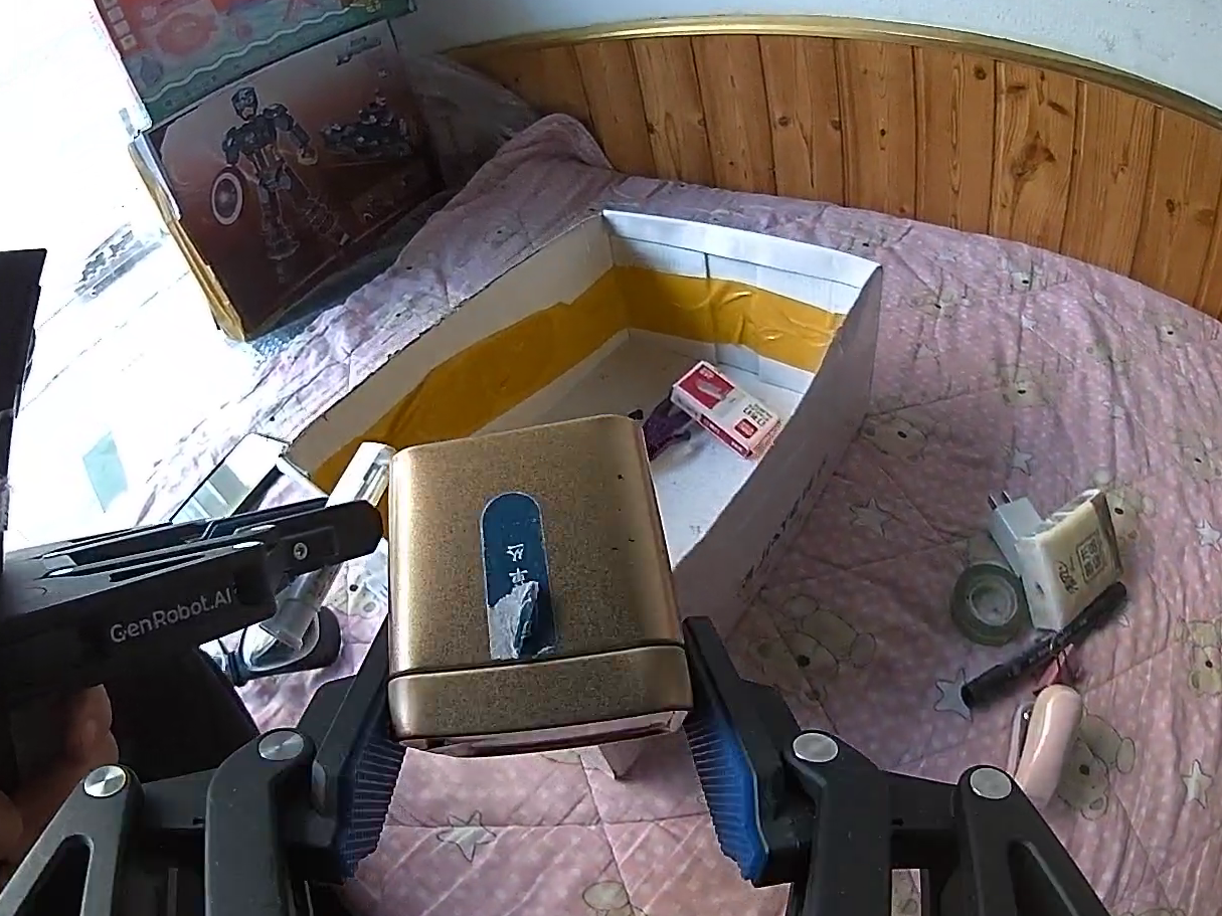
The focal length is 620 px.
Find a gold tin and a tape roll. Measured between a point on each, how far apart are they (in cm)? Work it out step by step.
Gold tin: at (612, 677), depth ≈ 8.4 cm
Tape roll: at (987, 595), depth ≈ 27.7 cm
Difference across the image ≈ 23.9 cm
Depth difference = 27.7 − 8.4 = 19.3 cm
Straight-line distance = √(difference across the image² + depth difference²) = √(23.9² + 19.3²) = 30.7 cm
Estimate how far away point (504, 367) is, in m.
0.432
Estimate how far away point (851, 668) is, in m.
0.281
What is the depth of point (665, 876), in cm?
23.3
